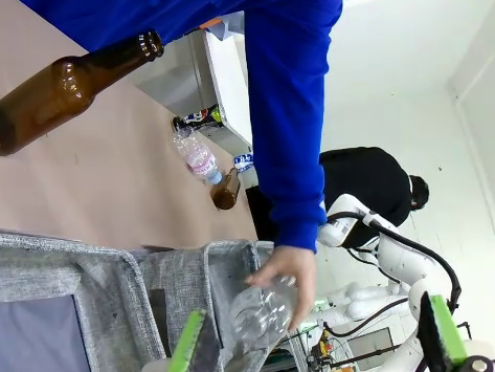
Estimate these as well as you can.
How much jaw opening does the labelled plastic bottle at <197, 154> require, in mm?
Edge to edge, the labelled plastic bottle at <197, 154> spans 56 mm.
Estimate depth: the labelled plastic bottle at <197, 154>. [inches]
The range from the camera to the labelled plastic bottle at <197, 154> is 30.3 in.
